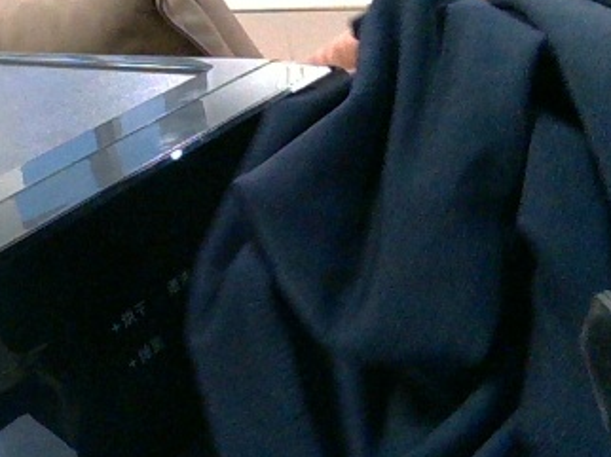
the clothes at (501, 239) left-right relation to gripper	right
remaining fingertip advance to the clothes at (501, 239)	0.067 meters
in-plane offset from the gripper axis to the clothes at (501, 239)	right: 0.062 meters, down: 0.036 meters
